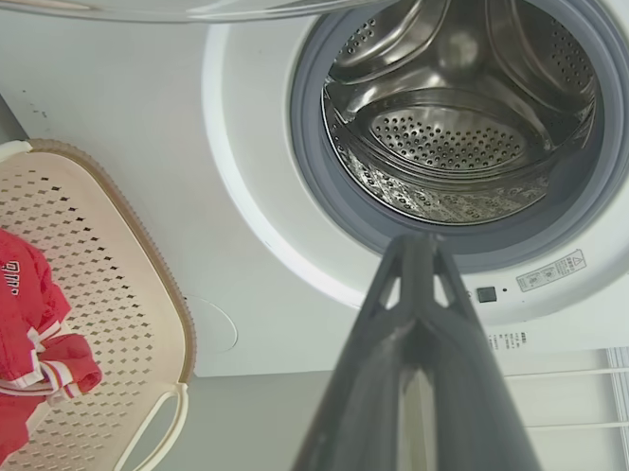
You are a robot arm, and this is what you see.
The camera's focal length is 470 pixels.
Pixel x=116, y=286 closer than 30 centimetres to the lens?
Nope.
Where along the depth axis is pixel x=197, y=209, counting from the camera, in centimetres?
~57.7 centimetres.
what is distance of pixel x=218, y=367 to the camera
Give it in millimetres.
~755 millimetres.
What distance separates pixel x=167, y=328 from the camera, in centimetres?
~60.0 centimetres.
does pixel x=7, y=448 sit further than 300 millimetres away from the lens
Yep.
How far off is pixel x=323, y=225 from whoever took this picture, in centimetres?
~56.3 centimetres.
